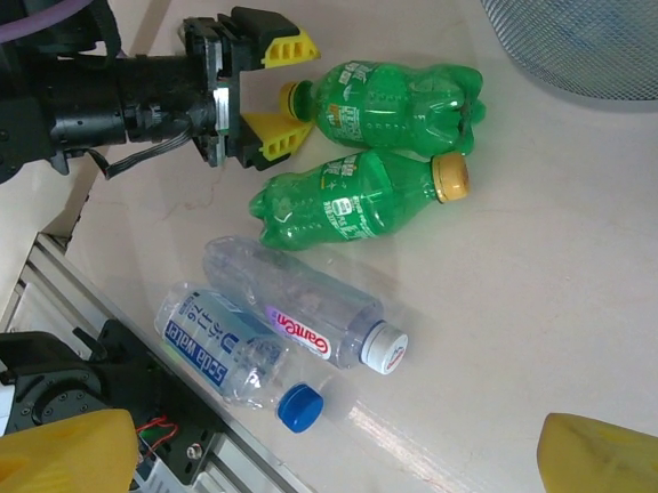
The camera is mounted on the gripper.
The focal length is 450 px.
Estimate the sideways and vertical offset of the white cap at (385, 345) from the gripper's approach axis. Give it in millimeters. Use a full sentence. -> Aligning the claw with the white cap at (385, 345) in the tool frame takes 32 mm to the right and 100 mm down.
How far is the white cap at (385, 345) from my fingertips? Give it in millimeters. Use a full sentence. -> The Euclidean distance from the gripper fingertips to the white cap at (385, 345) is 201 mm.
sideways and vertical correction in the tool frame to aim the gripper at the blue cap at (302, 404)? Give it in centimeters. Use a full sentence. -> The in-plane displacement from the gripper axis to the blue cap at (302, 404) amounts to 2.4 cm to the left and 15.5 cm down.
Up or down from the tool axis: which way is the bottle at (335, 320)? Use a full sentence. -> In the tool frame, the vertical direction toward the bottle at (335, 320) is down.
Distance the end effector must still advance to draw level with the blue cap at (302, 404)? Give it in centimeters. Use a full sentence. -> Counting only the direction the gripper points, the blue cap at (302, 404) is ahead of the jaw tips by 17.5 cm.
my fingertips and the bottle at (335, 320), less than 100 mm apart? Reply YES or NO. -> NO
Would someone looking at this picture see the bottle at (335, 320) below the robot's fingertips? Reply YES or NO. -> NO.
